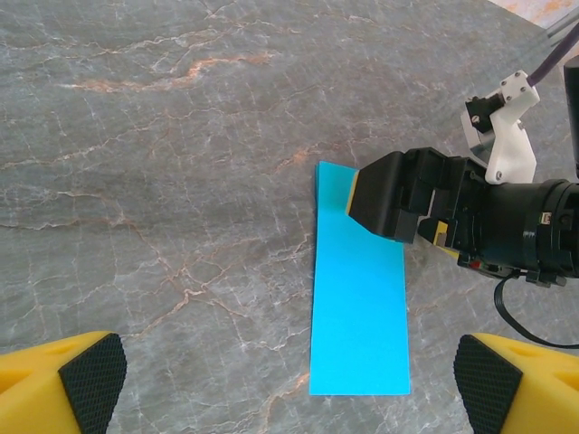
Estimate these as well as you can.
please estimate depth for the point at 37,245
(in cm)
21.1 cm
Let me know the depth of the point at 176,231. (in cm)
25.0 cm
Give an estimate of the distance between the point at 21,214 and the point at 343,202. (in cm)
23.6 cm
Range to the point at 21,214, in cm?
21.2 cm
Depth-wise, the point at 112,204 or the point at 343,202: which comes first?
the point at 112,204
